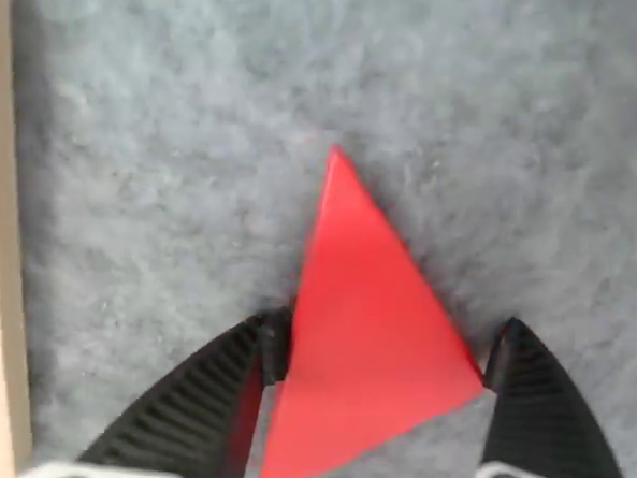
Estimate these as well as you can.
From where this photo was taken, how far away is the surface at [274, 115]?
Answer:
9.8 centimetres
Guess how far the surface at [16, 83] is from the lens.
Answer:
9.6 centimetres
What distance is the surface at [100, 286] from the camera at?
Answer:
11.4 centimetres
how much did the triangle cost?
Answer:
i can't tell its price from a photo.
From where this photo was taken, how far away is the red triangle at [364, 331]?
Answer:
11.2 centimetres
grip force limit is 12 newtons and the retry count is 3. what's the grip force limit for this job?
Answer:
the grip force limit is 12 newtons.
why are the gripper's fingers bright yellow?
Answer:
they aren't yellow, the fingers are black.
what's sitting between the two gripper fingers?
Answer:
a red triangular piece is between the two black fingers.
